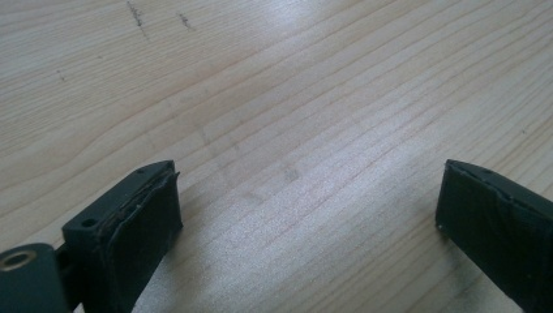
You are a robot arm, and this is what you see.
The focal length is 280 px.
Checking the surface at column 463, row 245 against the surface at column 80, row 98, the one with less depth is the surface at column 463, row 245.
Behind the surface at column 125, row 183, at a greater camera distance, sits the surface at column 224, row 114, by 48 mm.
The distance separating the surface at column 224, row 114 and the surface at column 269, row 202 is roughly 43 mm.
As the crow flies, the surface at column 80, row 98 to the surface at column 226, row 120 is 68 mm.
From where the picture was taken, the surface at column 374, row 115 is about 119 mm away.
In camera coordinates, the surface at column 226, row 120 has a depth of 119 mm.
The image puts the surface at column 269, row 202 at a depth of 103 mm.
